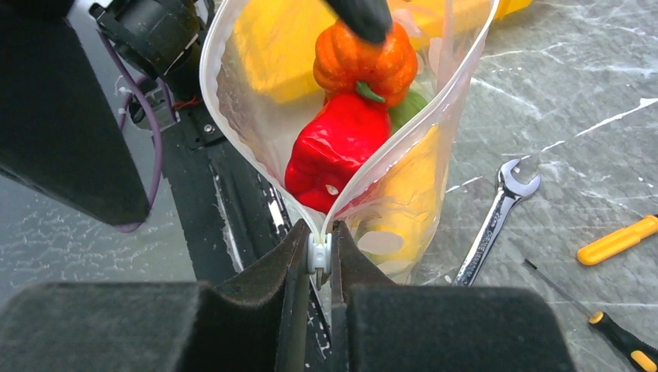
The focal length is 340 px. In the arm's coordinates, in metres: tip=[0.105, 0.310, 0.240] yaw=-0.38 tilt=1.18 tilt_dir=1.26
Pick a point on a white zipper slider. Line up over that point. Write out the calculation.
White zipper slider: at (319, 254)
Spot straight below the gripper: (363, 263)
Gap right in the picture ≈ 0.005 m (measured parallel to the ground, though from here the point appears left of the landing spot)
Gap up in the picture ≈ -0.015 m (measured parallel to the ground, though from here the point appears above the landing spot)
Picture right, in the arm's axes = (cos(yaw), sin(yaw)) = (cos(-0.38), sin(-0.38)) = (0.929, -0.371)
Picture up, in the arm's axes = (-sin(yaw), cos(yaw)) = (0.371, 0.929)
Move = gap right · picture right + gap up · picture up = 0.005 · (0.929, -0.371) + (-0.015) · (0.371, 0.929) = (-0.001, -0.016) m
Target = tip + move = (0.105, 0.310) + (-0.001, -0.016) = (0.104, 0.294) m
Distance to move = √((-0.001)² + (-0.016)²) = 0.016 m
Lined up before the move (within 0.02 m)? 0.016 < 0.02, so yes
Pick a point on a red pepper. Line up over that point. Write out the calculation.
Red pepper: at (334, 147)
Spot straight below the gripper: (363, 263)
Gap right in the picture ≈ -0.002 m
Gap up in the picture ≈ 0.058 m
Picture right, in the arm's axes = (cos(yaw), sin(yaw)) = (cos(-0.38), sin(-0.38)) = (0.929, -0.371)
Picture up, in the arm's axes = (-sin(yaw), cos(yaw)) = (0.371, 0.929)
Move = gap right · picture right + gap up · picture up = -0.002 · (0.929, -0.371) + 0.058 · (0.371, 0.929) = (0.020, 0.055) m
Target = tip + move = (0.105, 0.310) + (0.020, 0.055) = (0.125, 0.365) m
Distance to move = √(0.020² + 0.055²) = 0.059 m
Lined up before the move (within 0.02 m)? 0.059 ≥ 0.02, so no
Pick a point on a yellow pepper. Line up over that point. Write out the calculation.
Yellow pepper: at (403, 186)
Spot straight below the gripper: (363, 263)
Gap right in the picture ≈ 0.038 m
Gap up in the picture ≈ 0.019 m
Picture right, in the arm's axes = (cos(yaw), sin(yaw)) = (cos(-0.38), sin(-0.38)) = (0.929, -0.371)
Picture up, in the arm's axes = (-sin(yaw), cos(yaw)) = (0.371, 0.929)
Move = gap right · picture right + gap up · picture up = 0.038 · (0.929, -0.371) + 0.019 · (0.371, 0.929) = (0.042, 0.004) m
Target = tip + move = (0.105, 0.310) + (0.042, 0.004) = (0.147, 0.314) m
Distance to move = √(0.042² + 0.004²) = 0.042 m
Lined up before the move (within 0.02 m)? 0.042 ≥ 0.02, so no
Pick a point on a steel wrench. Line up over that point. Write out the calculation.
Steel wrench: at (497, 221)
Spot straight below the gripper: (363, 263)
Gap right in the picture ≈ 0.143 m
Gap up in the picture ≈ 0.041 m
Picture right, in the arm's axes = (cos(yaw), sin(yaw)) = (cos(-0.38), sin(-0.38)) = (0.929, -0.371)
Picture up, in the arm's axes = (-sin(yaw), cos(yaw)) = (0.371, 0.929)
Move = gap right · picture right + gap up · picture up = 0.143 · (0.929, -0.371) + 0.041 · (0.371, 0.929) = (0.148, -0.015) m
Target = tip + move = (0.105, 0.310) + (0.148, -0.015) = (0.253, 0.295) m
Distance to move = √(0.148² + (-0.015)²) = 0.149 m
Lined up before the move (within 0.02 m)? 0.149 ≥ 0.02, so no
